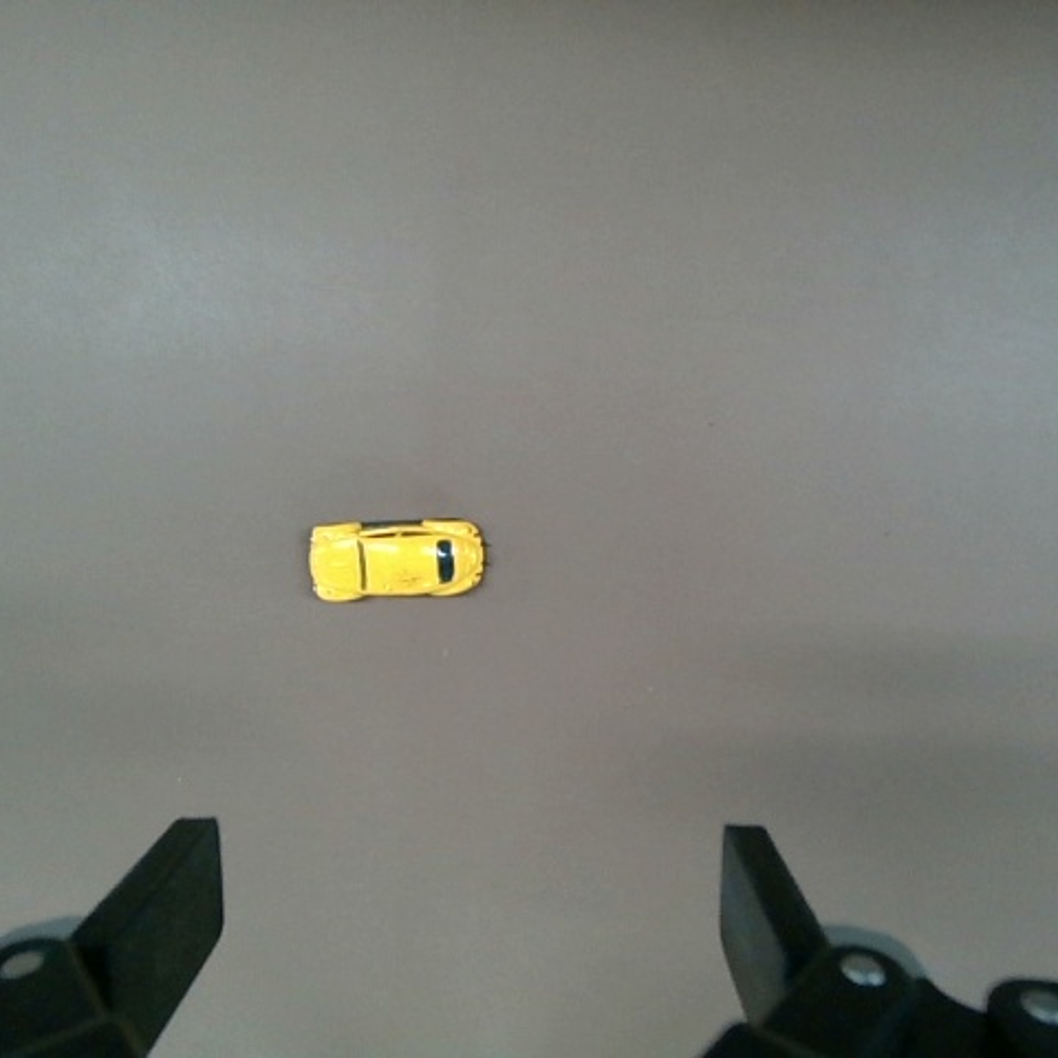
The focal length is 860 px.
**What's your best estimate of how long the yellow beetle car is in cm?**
Approx. 10.5 centimeters.

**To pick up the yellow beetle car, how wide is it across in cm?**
Approx. 4.3 centimeters.

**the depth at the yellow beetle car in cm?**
Approx. 50.3 centimeters.

